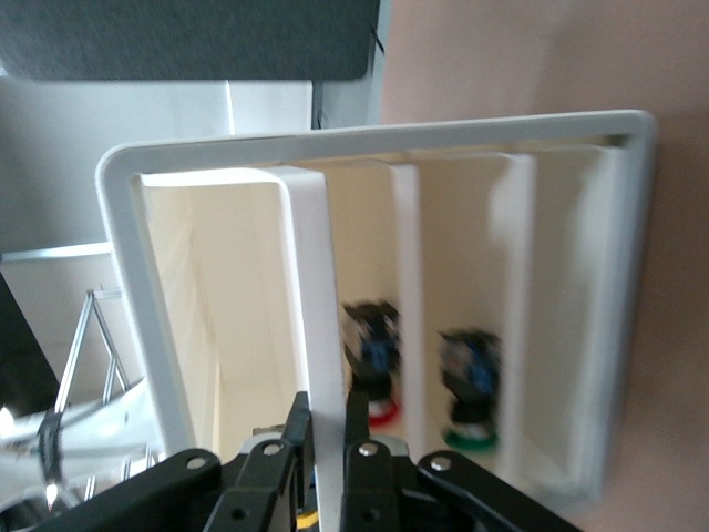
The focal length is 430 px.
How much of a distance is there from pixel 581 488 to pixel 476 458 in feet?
0.316

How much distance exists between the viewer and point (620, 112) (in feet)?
0.778

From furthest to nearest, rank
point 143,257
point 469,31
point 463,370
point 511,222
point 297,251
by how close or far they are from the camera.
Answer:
point 469,31
point 463,370
point 511,222
point 143,257
point 297,251

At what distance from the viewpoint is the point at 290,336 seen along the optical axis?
13.14 inches

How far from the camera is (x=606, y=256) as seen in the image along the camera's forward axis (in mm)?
267

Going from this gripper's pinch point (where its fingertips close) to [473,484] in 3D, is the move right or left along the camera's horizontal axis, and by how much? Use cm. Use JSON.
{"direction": "right", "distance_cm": 3.8}

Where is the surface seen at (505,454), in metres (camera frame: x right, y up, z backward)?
(0.098, -0.122, -0.282)

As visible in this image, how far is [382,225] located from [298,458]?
14.1cm

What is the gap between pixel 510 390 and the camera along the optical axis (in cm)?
27.0

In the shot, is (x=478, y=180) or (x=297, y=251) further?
(x=478, y=180)

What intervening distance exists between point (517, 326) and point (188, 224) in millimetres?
216

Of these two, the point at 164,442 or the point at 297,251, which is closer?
the point at 297,251

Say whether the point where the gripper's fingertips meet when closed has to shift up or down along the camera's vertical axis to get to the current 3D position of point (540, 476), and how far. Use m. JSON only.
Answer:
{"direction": "down", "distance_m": 0.095}

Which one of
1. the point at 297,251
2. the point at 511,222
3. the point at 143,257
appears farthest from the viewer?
the point at 511,222

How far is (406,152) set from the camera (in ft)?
0.694

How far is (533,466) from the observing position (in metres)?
0.333

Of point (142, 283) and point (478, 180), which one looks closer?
point (142, 283)

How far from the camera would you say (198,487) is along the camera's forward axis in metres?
0.105

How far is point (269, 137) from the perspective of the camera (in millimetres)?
183

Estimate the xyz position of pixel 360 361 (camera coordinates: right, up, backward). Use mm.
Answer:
(2, -55, -261)

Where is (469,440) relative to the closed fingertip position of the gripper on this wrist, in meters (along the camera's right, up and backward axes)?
(0.084, -0.051, -0.121)

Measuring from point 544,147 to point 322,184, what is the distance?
0.161 meters

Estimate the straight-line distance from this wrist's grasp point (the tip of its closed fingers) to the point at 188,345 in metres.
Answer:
0.108

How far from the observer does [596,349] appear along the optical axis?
11.17 inches

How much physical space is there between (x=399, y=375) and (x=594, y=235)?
15.2 centimetres

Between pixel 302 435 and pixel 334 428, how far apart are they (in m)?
0.019

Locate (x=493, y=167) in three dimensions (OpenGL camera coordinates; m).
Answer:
(0.076, 0.058, -0.240)
